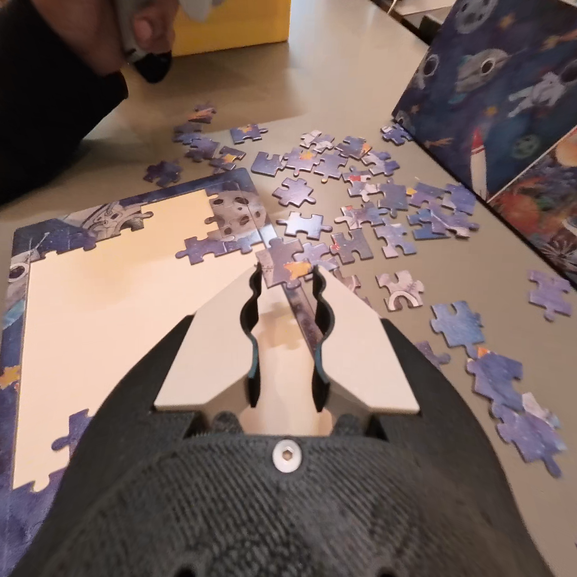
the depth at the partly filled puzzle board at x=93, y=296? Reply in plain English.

Estimated at 18.8 centimeters.

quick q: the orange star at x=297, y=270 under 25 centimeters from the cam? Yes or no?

yes

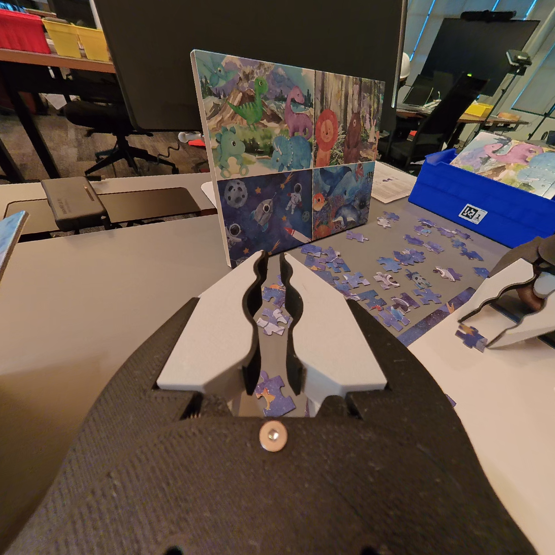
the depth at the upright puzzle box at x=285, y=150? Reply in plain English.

Estimated at 29.9 centimeters.

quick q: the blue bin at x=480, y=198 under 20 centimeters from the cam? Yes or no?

no

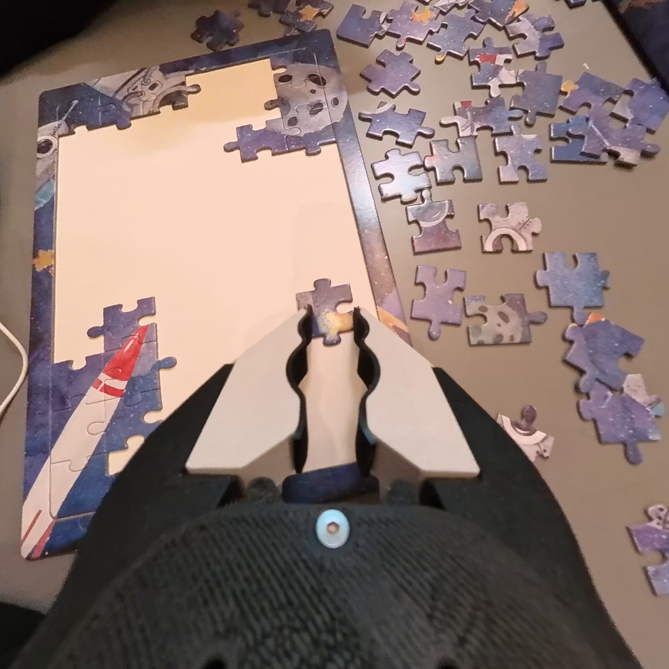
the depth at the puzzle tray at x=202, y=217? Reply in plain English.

Estimated at 17.6 centimeters.

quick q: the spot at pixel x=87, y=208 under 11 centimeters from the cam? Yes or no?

no

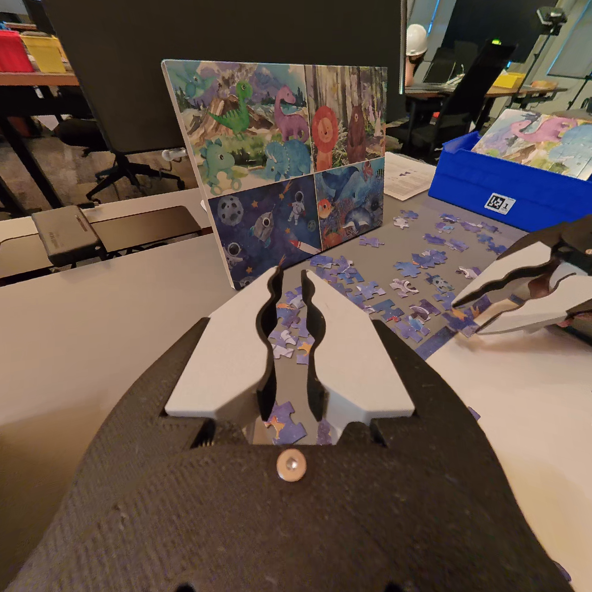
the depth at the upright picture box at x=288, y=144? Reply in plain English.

Estimated at 29.4 centimeters.

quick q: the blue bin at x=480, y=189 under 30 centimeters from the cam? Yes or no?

no

